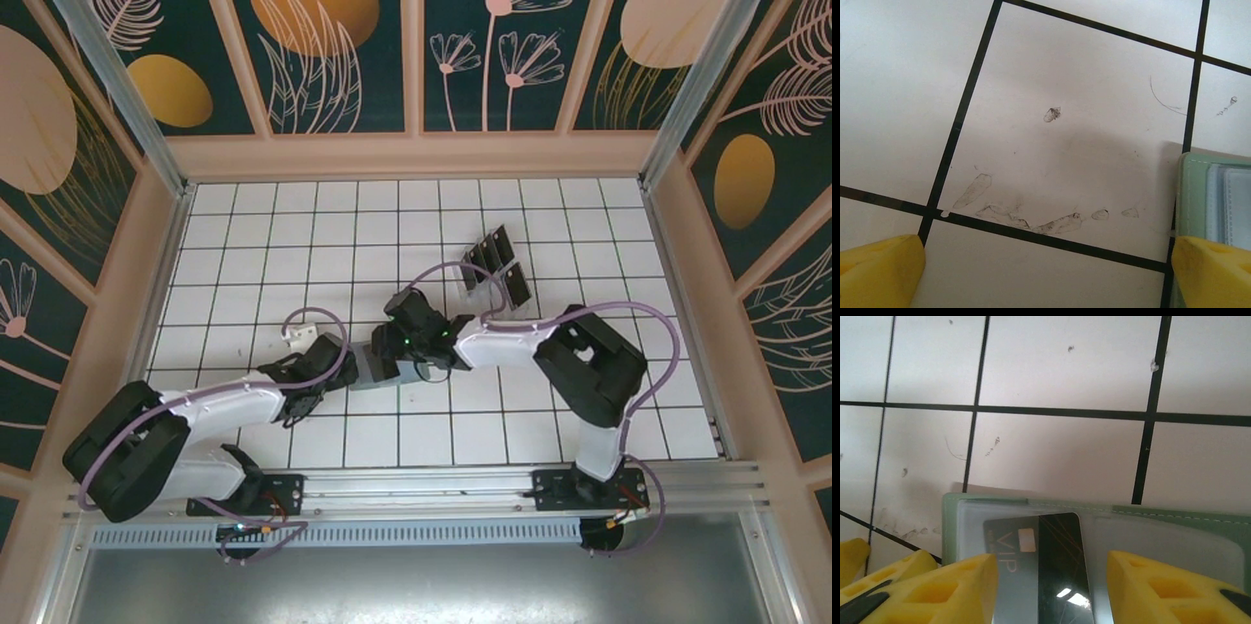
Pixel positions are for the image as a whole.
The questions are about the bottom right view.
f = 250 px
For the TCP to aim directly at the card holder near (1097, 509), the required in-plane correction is 21 millimetres to the right and 6 millimetres up.
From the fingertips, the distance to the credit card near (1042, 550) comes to 28 millimetres.
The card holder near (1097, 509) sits 115 millimetres from the camera.
